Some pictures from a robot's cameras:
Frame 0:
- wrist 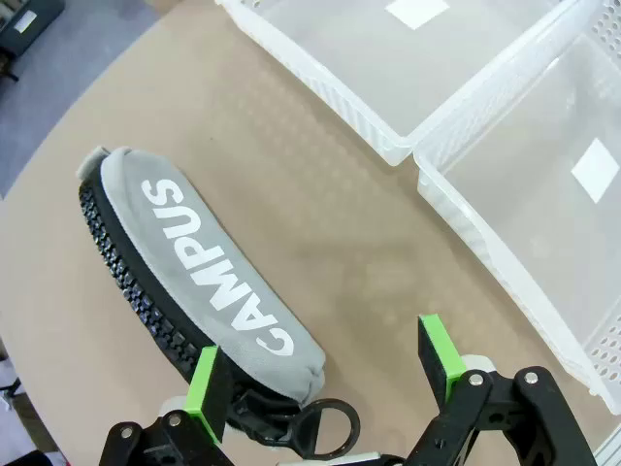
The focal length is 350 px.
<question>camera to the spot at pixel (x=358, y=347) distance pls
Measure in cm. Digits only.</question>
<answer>24.4</answer>
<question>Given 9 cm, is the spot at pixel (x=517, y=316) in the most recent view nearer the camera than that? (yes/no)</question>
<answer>no</answer>
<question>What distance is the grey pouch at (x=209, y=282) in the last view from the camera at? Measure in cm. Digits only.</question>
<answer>20.7</answer>
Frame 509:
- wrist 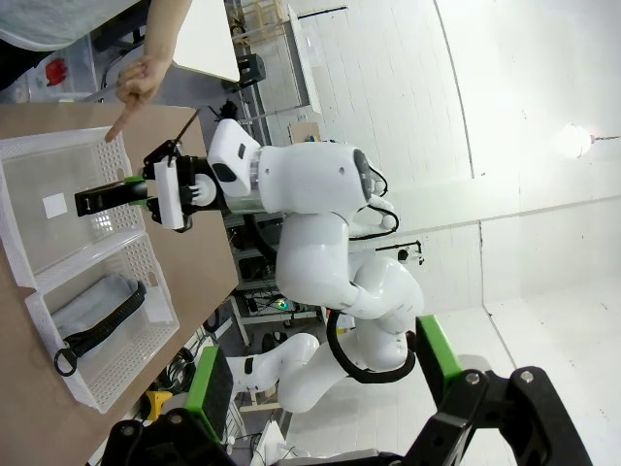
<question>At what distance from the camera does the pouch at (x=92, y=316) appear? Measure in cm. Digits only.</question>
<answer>53.2</answer>
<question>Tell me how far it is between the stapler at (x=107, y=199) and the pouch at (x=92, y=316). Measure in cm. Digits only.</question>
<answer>22.9</answer>
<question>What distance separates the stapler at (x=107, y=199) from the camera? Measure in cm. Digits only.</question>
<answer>44.4</answer>
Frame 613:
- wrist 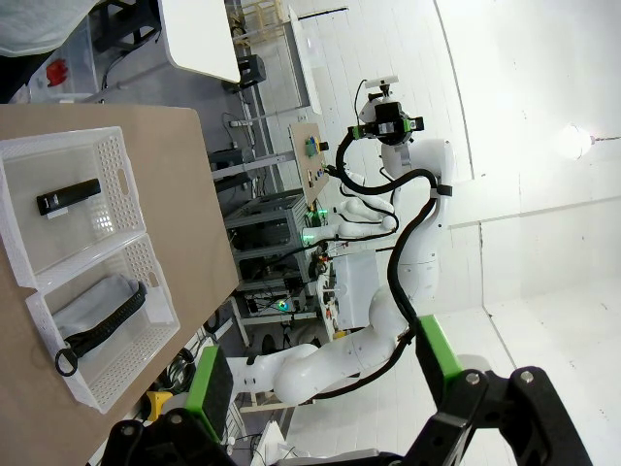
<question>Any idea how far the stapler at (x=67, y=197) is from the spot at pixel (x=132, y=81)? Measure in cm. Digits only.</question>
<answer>97.3</answer>
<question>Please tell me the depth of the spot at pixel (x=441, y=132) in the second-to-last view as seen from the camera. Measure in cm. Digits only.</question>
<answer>323.9</answer>
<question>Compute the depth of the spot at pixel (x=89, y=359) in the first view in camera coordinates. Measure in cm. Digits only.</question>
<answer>25.3</answer>
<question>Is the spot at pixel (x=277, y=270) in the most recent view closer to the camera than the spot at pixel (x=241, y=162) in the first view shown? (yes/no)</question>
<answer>no</answer>
